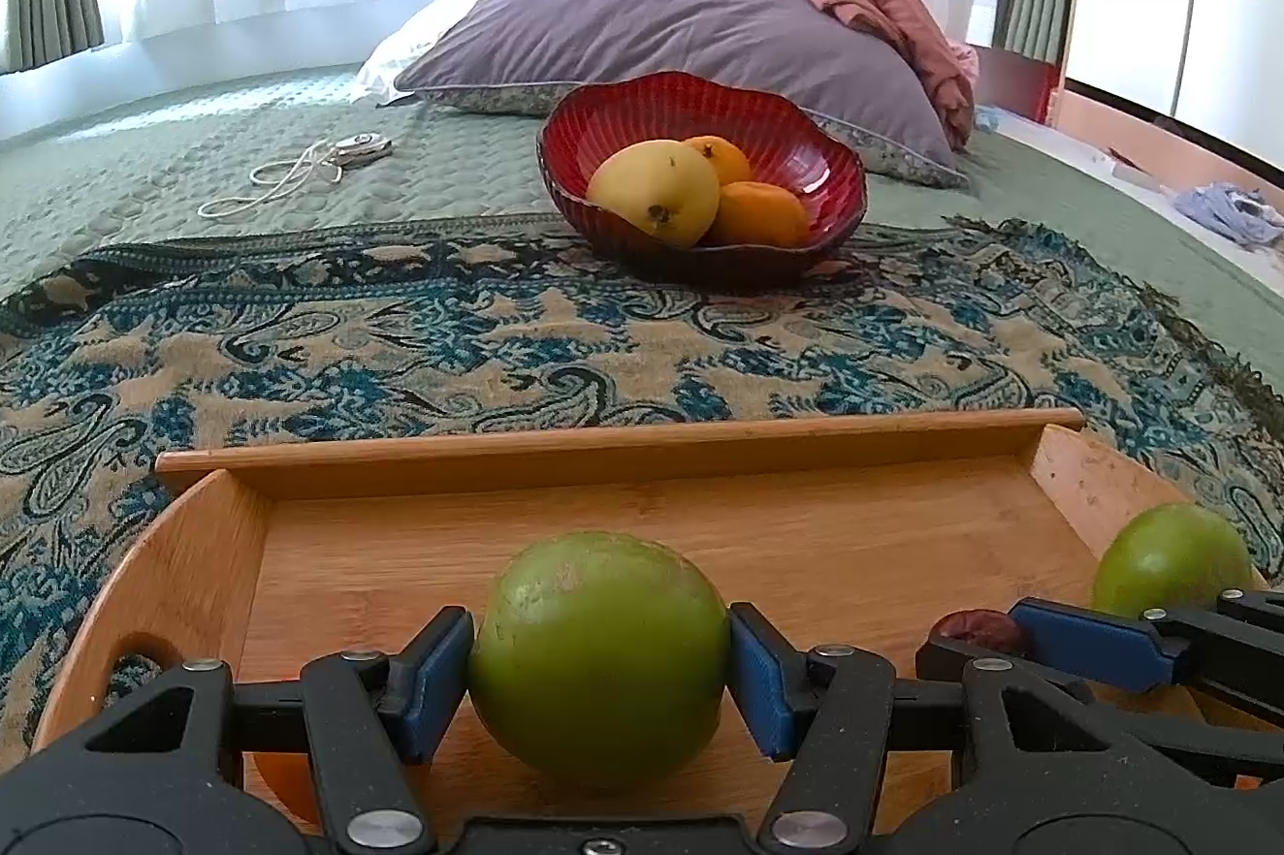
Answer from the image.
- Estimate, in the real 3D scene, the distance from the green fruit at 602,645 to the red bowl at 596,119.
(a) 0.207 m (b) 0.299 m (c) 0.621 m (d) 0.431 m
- (d) 0.431 m
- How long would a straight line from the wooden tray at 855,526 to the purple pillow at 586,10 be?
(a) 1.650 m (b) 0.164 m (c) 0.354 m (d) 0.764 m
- (d) 0.764 m
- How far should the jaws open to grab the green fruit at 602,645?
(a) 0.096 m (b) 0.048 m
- (b) 0.048 m
